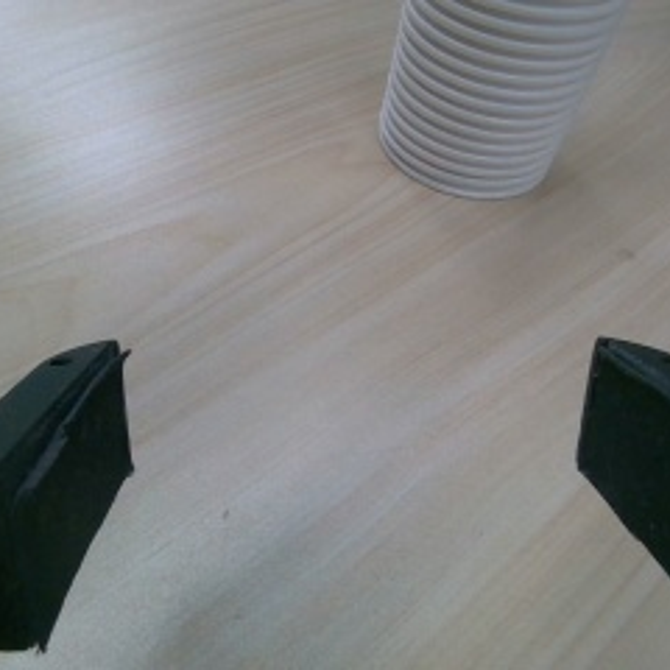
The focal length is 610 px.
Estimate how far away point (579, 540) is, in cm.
15.8
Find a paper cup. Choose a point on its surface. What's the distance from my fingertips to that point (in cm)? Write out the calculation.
Where the fingertips would meet: at (348, 375), depth ≈ 11.4 cm
Paper cup: at (495, 62), depth ≈ 19.4 cm
Forward = object depth - fingertip depth = 19.4 - 11.4 = 8.0 cm
Right of the fingertips ≈ 5.5 cm
Down from the fingertips ≈ -9.5 cm
Total distance = √(forward² + right² + down²) = √(8.0² + 5.5² + (-9.5)²) = 13.6 cm
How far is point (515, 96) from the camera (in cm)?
20.2
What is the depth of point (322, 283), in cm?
20.4
